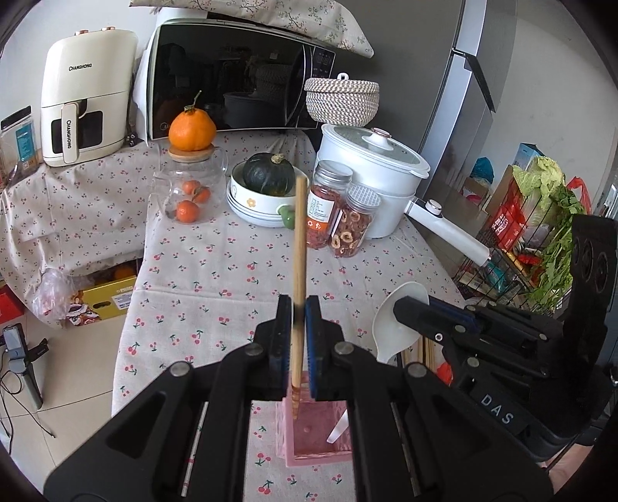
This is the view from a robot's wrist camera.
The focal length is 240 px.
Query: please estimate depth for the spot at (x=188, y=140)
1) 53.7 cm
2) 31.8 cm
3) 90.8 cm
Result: 2
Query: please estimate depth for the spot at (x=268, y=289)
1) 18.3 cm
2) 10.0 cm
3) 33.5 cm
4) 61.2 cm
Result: 3
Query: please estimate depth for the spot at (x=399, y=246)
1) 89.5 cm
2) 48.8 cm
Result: 2
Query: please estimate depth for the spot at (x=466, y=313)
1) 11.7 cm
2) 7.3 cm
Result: 1
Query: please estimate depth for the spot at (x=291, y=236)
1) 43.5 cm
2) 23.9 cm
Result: 1
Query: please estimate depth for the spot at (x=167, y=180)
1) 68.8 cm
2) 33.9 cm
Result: 2
